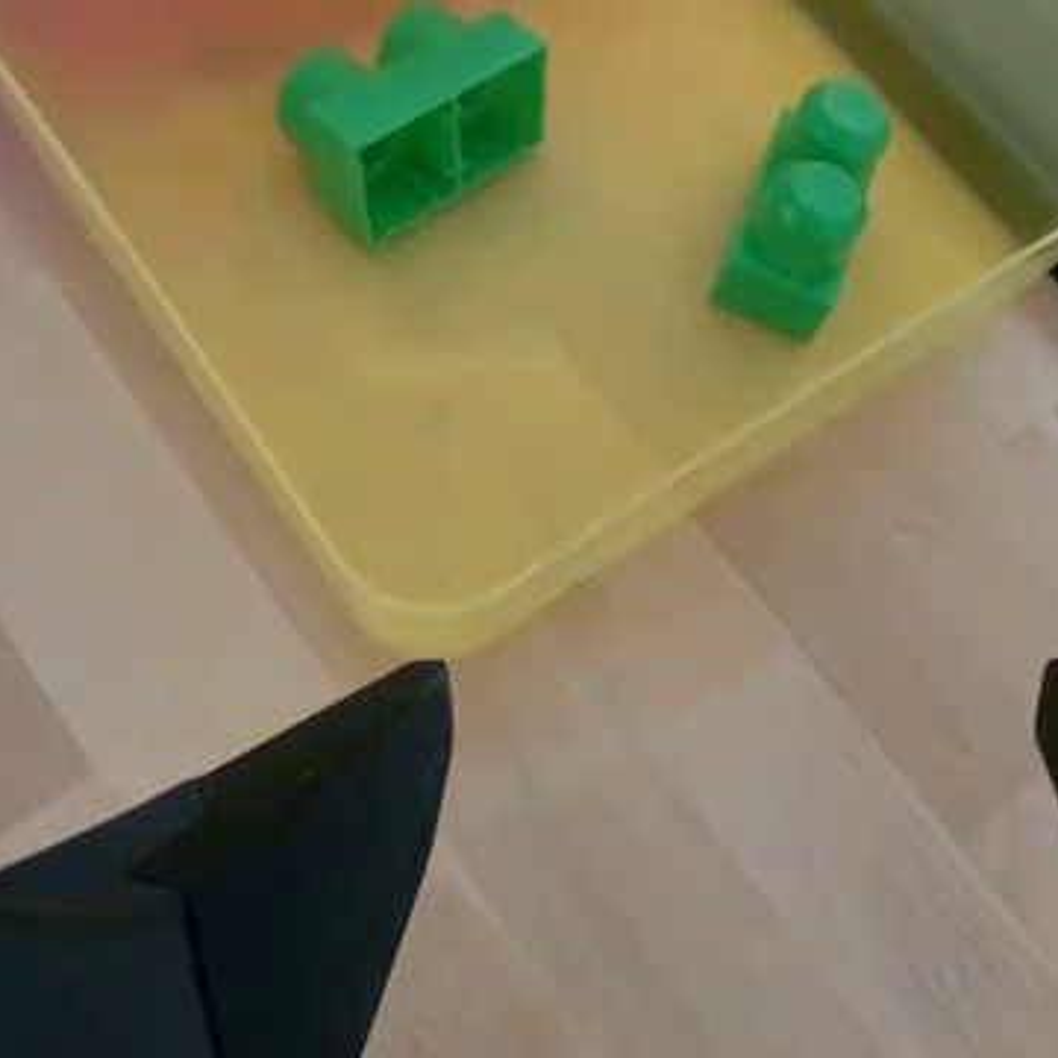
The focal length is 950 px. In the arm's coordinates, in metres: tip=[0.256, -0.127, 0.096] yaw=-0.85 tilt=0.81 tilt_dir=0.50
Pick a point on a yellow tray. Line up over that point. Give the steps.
Yellow tray: at (974, 218)
Where the gripper would land: (590, 820)
Gap right in the picture ≈ 0.116 m
Gap up in the picture ≈ 0.188 m
Picture right, in the arm's axes = (cos(yaw), sin(yaw)) = (cos(-0.85), sin(-0.85)) = (0.660, -0.751)
Picture up, in the arm's axes = (-sin(yaw), cos(yaw)) = (0.751, 0.660)
Move = gap right × picture right + gap up × picture up = 0.116 × (0.660, -0.751) + 0.188 × (0.751, 0.660) = (0.218, 0.037) m
Goal = tip + move = (0.256, -0.127) + (0.218, 0.037) = (0.474, -0.090) m
Distance to move = √(0.218² + 0.037²) = 0.221 m
Lined up before the move (within 0.02 m)? 0.221 ≥ 0.02, so no
